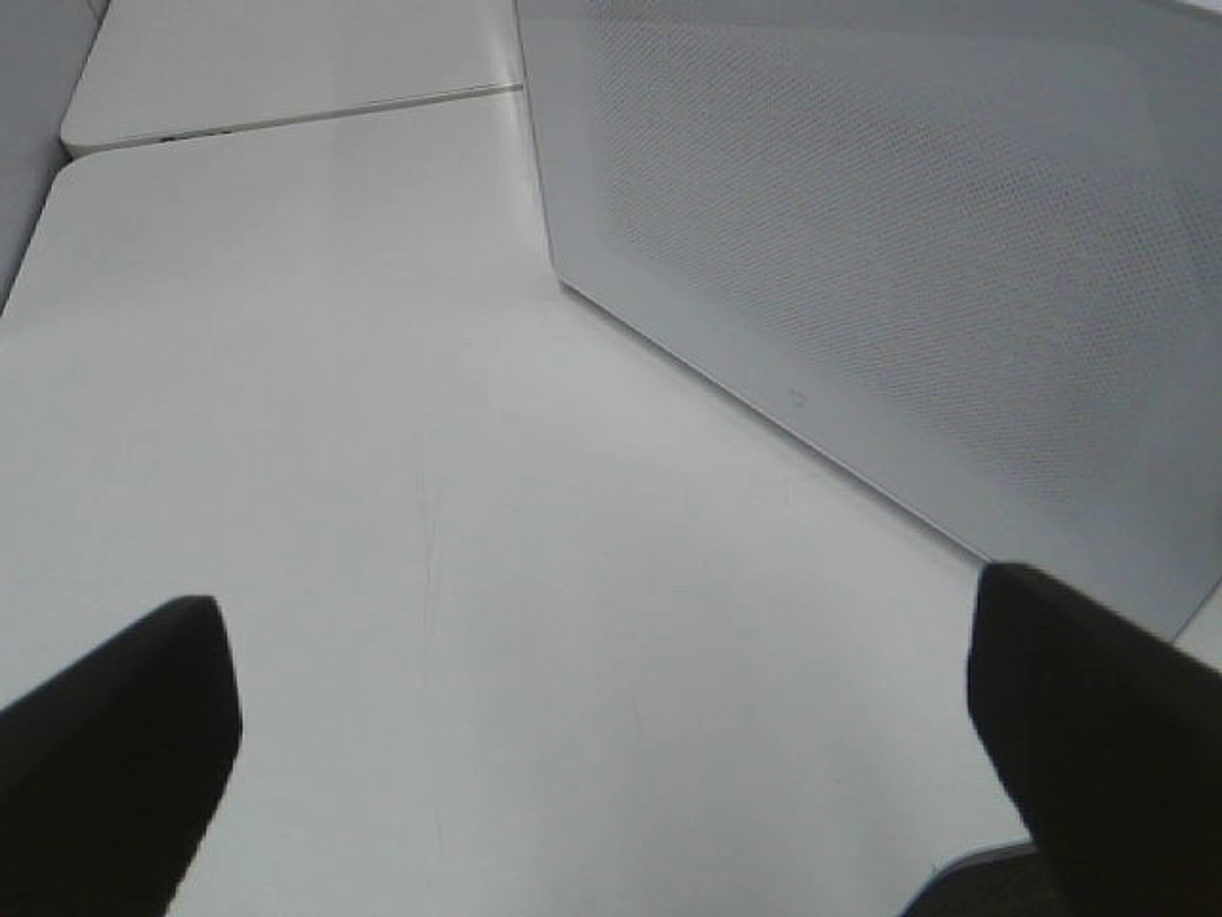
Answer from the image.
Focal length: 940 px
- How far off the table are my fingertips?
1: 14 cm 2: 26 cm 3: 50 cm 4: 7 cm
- 2: 26 cm
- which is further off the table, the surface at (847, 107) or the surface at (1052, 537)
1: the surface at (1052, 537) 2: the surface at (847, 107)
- 2: the surface at (847, 107)
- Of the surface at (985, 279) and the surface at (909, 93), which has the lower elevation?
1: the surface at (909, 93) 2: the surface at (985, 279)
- 2: the surface at (985, 279)
